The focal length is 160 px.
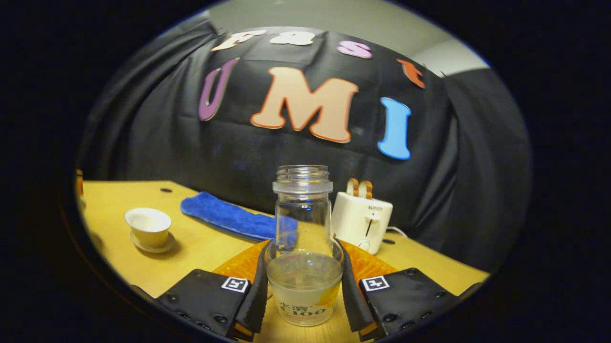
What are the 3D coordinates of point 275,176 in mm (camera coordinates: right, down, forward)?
(-109, 5, 532)

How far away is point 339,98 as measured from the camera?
0.506m

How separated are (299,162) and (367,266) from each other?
464 mm

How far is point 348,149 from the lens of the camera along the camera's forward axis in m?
0.523

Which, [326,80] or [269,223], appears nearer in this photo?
[269,223]

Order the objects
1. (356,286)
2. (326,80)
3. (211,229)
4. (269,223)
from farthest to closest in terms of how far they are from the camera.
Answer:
(326,80), (269,223), (211,229), (356,286)

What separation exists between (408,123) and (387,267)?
2.249 ft

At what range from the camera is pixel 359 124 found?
51.9 cm

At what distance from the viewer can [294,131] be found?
0.514 metres

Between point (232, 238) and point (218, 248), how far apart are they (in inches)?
2.34

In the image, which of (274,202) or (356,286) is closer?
(356,286)

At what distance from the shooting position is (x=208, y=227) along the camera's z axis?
12.24 inches

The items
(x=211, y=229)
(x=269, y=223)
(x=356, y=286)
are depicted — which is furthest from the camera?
(x=269, y=223)

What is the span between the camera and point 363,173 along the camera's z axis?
53.0 cm

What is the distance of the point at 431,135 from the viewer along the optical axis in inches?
20.79

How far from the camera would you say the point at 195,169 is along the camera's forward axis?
1.742 ft

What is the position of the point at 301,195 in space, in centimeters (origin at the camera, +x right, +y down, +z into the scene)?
(-0.3, 1.4, 9.5)

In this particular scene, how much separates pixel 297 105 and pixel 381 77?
0.461 meters

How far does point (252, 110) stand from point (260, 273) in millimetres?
586

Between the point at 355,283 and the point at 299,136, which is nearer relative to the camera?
the point at 355,283

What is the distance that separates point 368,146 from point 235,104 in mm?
559

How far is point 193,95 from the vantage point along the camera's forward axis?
0.470m

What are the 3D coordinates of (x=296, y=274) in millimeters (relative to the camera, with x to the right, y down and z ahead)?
(-7, 76, 83)
